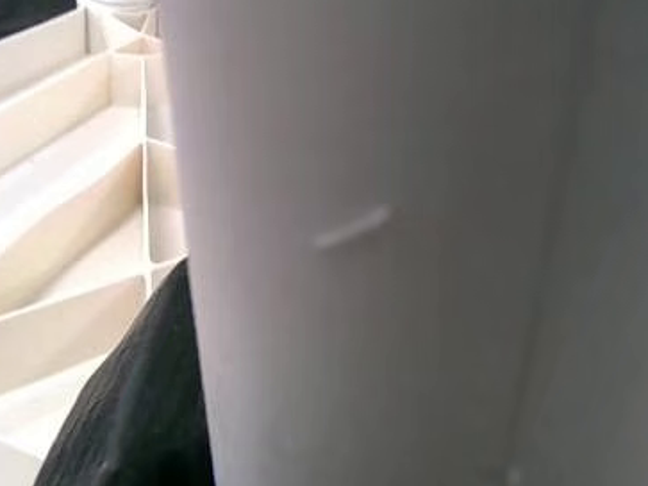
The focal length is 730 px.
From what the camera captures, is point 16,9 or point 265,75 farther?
point 16,9

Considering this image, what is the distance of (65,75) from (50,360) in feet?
0.629

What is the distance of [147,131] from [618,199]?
1.096 feet

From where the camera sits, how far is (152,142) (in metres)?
0.334

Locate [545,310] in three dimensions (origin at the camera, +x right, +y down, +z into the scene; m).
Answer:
(0.015, 0.004, 0.048)

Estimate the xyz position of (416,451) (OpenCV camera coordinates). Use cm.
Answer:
(0.7, 1.6, 5.6)

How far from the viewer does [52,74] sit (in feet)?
1.270

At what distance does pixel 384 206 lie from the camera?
4.7 centimetres

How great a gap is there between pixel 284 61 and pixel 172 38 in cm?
1.2

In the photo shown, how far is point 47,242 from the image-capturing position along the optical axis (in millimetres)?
273

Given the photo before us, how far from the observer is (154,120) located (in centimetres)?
37.2

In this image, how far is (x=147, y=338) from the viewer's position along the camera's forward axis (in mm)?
72

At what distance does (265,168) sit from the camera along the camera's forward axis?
5.0 centimetres

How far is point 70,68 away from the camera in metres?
0.381

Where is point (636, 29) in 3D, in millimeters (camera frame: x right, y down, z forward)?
(18, -12, 39)

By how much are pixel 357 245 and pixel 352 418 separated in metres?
0.015

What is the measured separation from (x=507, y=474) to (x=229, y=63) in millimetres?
37

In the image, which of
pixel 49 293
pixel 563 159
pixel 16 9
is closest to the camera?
pixel 563 159

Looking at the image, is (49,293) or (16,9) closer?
(49,293)

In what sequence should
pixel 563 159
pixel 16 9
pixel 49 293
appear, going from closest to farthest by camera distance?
pixel 563 159 → pixel 49 293 → pixel 16 9

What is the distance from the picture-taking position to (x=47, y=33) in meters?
0.405
